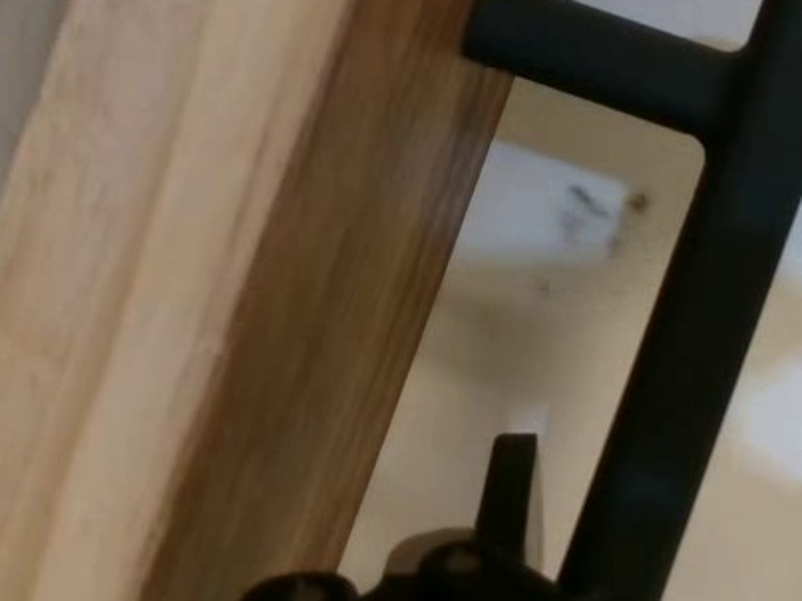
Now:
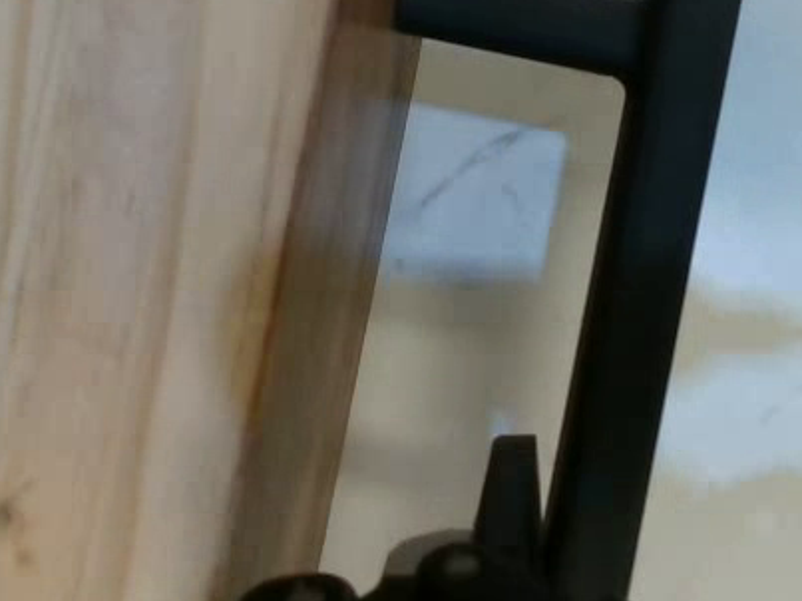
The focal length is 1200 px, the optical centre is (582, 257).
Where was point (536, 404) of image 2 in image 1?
out of view
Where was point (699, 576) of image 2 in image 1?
out of view
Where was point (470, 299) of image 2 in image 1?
out of view
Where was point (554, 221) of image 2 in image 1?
out of view
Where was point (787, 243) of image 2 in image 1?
out of view
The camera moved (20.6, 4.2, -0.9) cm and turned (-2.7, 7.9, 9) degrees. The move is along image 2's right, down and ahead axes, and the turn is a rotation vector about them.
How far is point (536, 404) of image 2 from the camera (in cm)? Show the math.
Match in image 1: out of view, so can't triangulate
Depth by eye ≈ 26.3 cm
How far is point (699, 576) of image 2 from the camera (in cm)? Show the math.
Match in image 1: out of view, so can't triangulate
Depth by eye ≈ 26.6 cm
